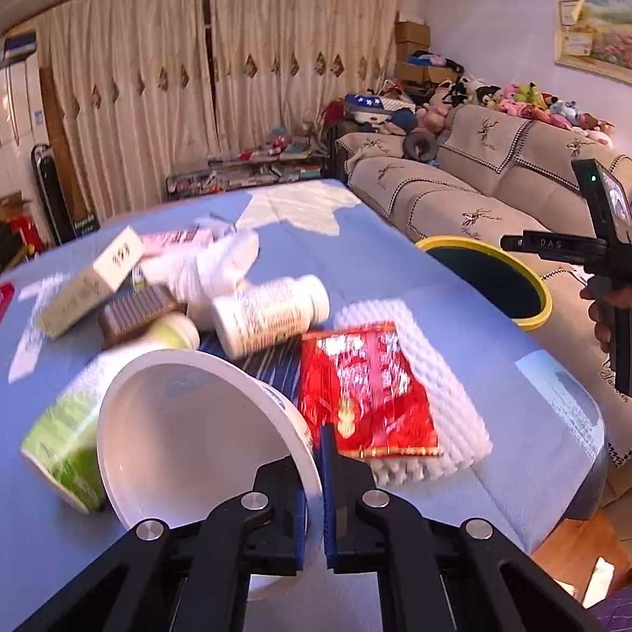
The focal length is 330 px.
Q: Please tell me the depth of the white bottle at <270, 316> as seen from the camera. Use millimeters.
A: It's 236 mm away.
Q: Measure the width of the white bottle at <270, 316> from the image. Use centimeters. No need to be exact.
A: About 5 cm.
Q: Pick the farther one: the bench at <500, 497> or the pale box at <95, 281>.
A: The pale box, I'd say.
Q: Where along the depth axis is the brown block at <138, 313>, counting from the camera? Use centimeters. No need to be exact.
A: I'd estimate 21 cm.
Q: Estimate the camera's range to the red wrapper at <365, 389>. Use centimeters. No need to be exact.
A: Looks like 20 cm.
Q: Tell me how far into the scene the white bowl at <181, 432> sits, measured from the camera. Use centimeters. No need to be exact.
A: Roughly 12 cm from the viewpoint.
